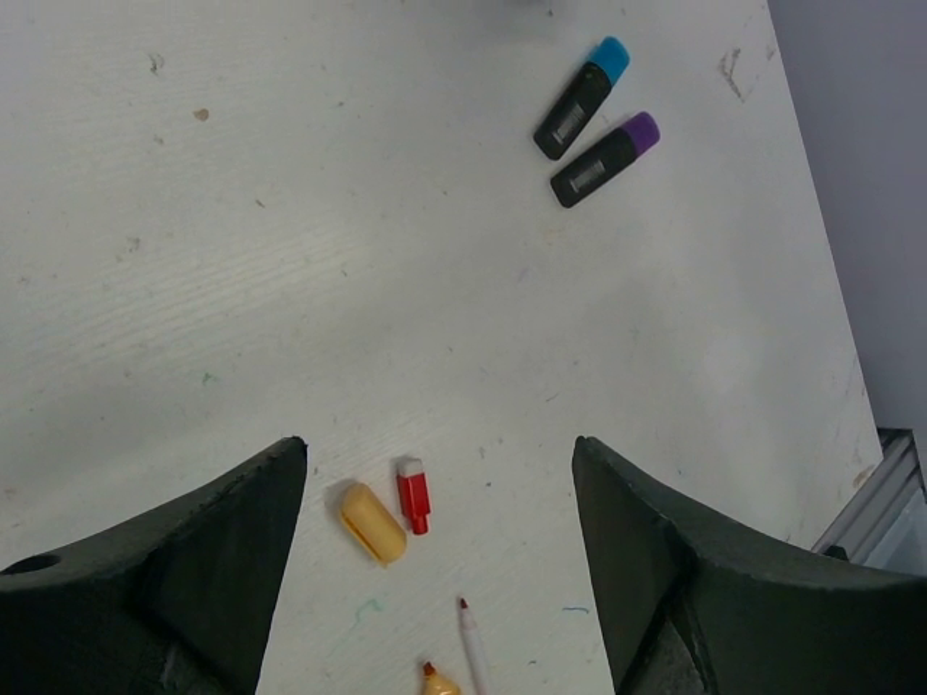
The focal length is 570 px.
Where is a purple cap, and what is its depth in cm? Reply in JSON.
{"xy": [642, 129], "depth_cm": 40.3}
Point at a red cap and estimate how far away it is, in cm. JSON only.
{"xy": [410, 474], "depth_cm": 30.6}
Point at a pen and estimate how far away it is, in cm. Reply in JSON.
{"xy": [474, 650], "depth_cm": 33.4}
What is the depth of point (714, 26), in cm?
48.1
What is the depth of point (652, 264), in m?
0.428
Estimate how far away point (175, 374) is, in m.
0.256
